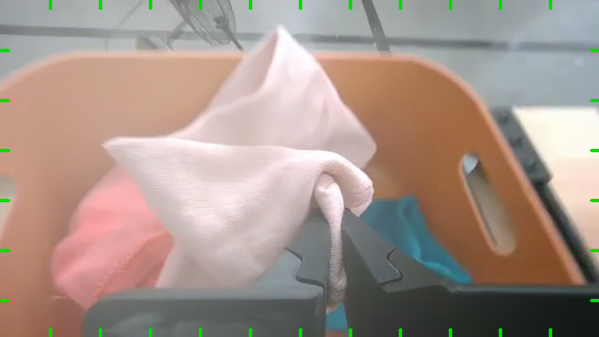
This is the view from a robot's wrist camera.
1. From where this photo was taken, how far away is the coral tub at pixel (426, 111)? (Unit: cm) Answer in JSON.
{"answer_cm": 15.4}
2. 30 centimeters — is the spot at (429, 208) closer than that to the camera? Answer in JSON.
{"answer": true}
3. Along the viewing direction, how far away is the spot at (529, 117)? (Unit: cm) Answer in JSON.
{"answer_cm": 24.8}
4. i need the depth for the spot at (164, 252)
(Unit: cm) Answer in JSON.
{"answer_cm": 12.1}
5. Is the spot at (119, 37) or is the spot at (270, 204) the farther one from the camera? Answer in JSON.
{"answer": "spot at (119, 37)"}
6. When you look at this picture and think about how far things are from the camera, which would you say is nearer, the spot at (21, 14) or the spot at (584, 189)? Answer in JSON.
{"answer": "spot at (584, 189)"}
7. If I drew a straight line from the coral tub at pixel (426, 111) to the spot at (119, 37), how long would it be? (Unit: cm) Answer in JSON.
{"answer_cm": 174.3}
